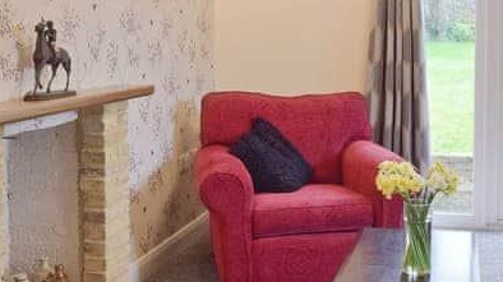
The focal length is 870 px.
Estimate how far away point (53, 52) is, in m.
3.059
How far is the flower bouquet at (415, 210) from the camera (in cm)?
266.8
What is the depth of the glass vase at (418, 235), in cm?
267.2
